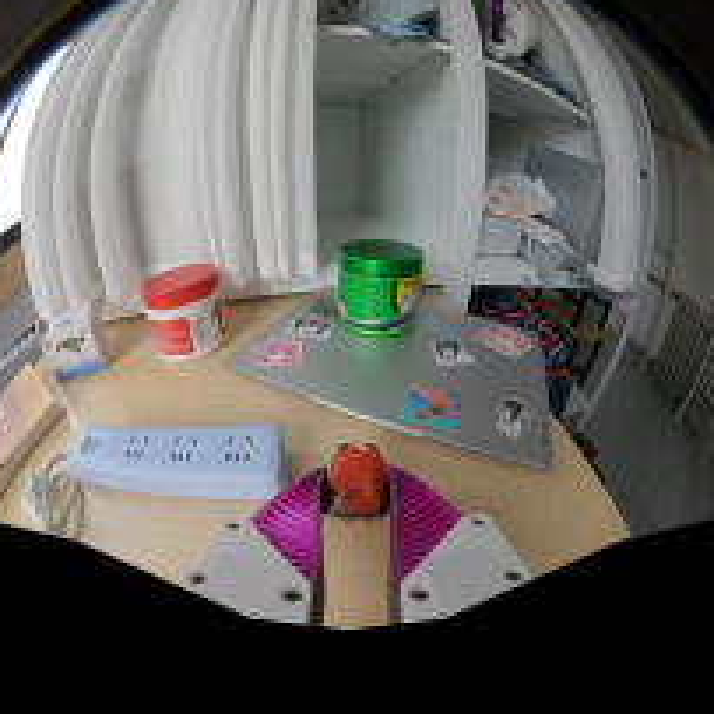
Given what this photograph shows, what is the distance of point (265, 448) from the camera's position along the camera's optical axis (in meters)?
0.273

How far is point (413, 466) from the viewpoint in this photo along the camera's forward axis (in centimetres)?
31.6

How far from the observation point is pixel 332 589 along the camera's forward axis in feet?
0.659

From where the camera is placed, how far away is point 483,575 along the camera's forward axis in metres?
0.065

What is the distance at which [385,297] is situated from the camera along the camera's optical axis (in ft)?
1.528

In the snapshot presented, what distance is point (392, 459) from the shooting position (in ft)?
1.060

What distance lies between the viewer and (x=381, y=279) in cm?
44.9

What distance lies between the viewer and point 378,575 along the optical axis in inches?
8.38

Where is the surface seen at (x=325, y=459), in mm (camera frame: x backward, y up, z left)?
(-320, -110, 34)

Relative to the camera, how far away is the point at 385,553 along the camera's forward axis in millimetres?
230
